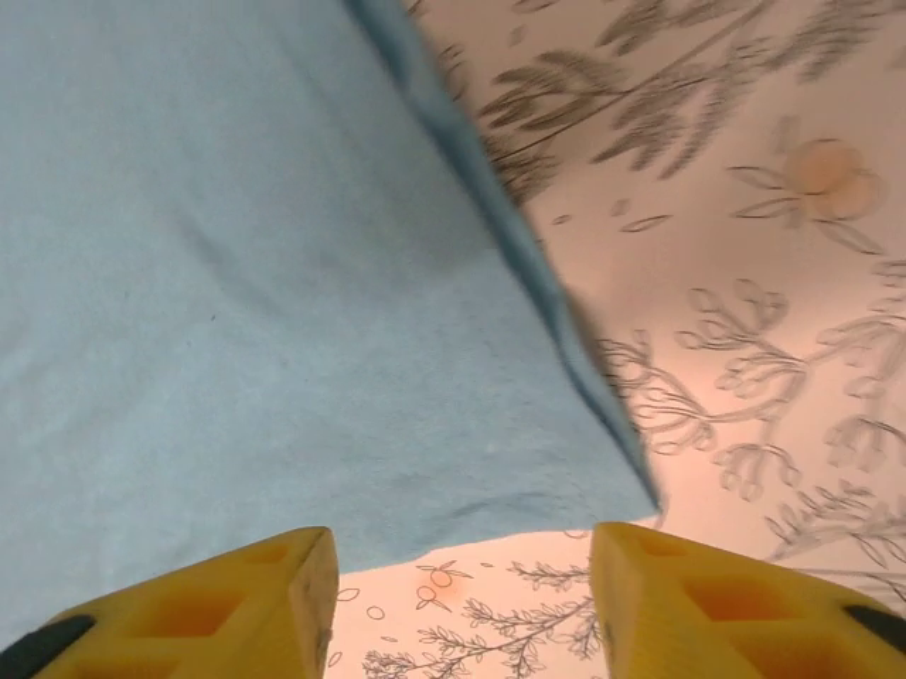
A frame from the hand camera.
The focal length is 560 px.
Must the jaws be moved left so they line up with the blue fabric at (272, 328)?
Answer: Yes.
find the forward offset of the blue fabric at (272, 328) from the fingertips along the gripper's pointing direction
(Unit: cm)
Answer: About 7.3 cm.
